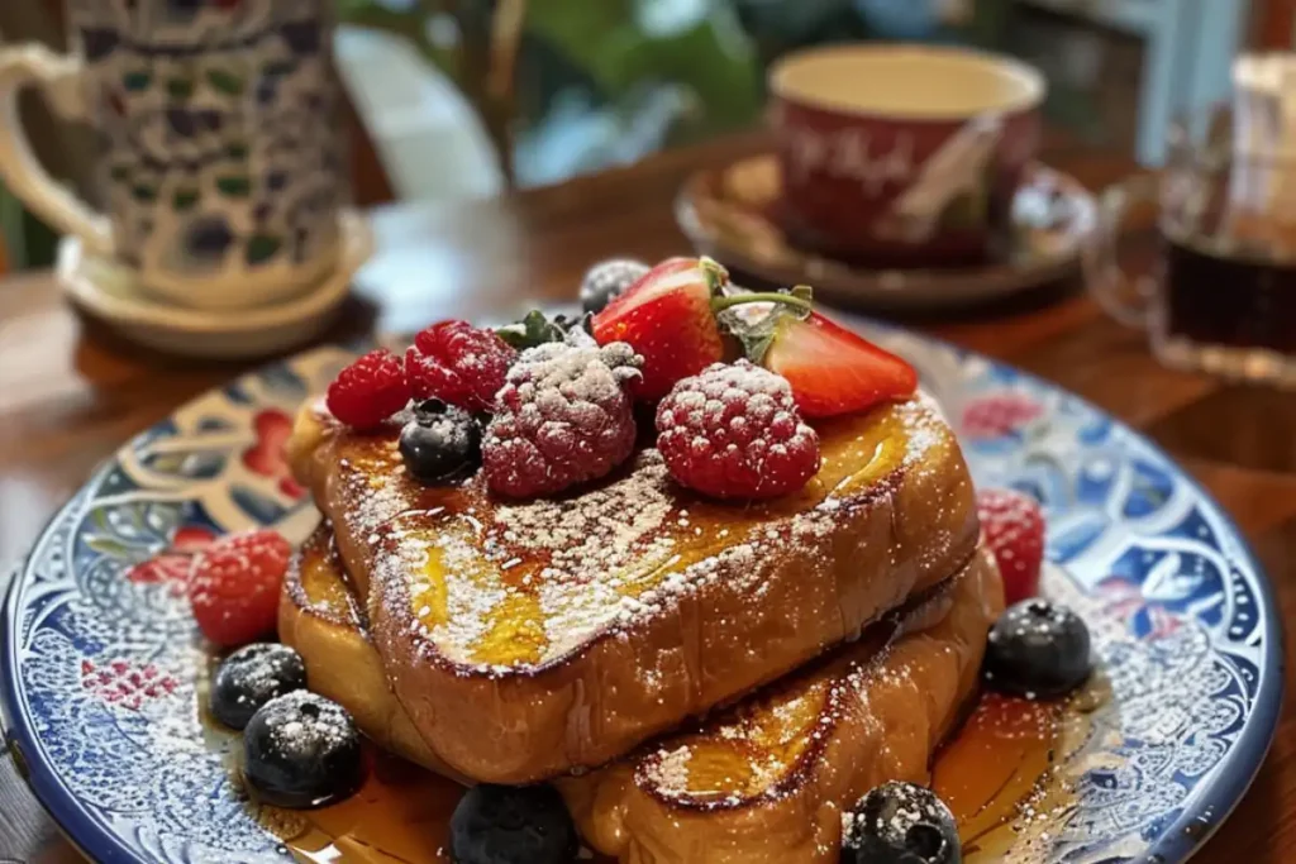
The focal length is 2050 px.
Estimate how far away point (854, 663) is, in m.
0.40
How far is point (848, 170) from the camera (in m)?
0.62
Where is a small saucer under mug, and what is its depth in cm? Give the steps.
Pixel: (772, 256)
Opposite edges: (680, 224), (1080, 252)
Apparent span = √((1080 − 680)² + (252 − 224)²) = 401 px
True span ≈ 12.6 cm
Depth = focal length × true span / apparent span = 2050 × 12.6 / 401 = 64.4 cm
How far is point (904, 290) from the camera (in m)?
0.60
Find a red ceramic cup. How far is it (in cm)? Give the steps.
Pixel: (903, 151)
Opposite edges: (780, 153), (1037, 148)
Apparent span = √((1037 − 780)² + (153 − 148)²) = 257 px
True span ≈ 7.8 cm
Depth = focal length × true span / apparent span = 2050 × 7.8 / 257 = 62.2 cm
